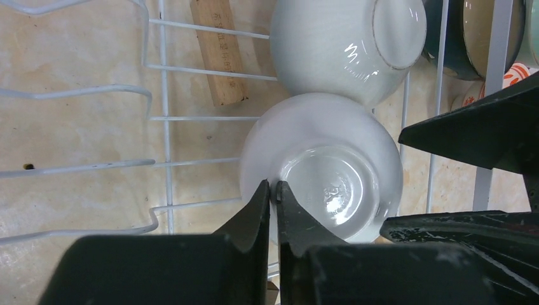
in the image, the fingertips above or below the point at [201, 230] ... Above.
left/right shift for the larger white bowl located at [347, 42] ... 4.5 centimetres to the right.
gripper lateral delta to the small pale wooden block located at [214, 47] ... 4.3 centimetres to the left.
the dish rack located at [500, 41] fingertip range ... 18.8 centimetres.
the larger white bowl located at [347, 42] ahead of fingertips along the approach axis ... 8.0 centimetres.
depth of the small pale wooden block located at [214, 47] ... 19.5 centimetres.
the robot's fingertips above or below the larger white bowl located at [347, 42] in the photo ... Below.
